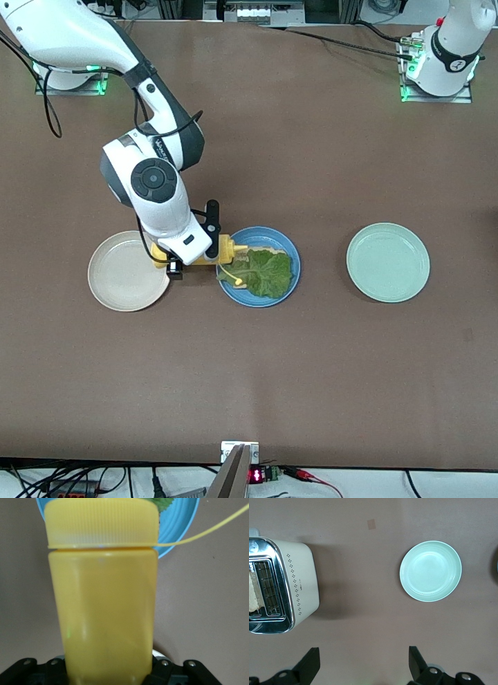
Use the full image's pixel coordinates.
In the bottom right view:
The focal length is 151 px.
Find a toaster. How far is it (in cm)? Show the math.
Location: (295, 583)
Edges: (284, 541), (284, 632)
Span in the image = 632 - 541 = 91 px
Actual span ≈ 24.1 cm
Depth = focal length * actual span / span in the image = 151 * 24.1 / 91 = 40.0 cm
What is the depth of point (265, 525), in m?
0.511
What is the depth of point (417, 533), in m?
0.486
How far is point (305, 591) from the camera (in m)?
0.450
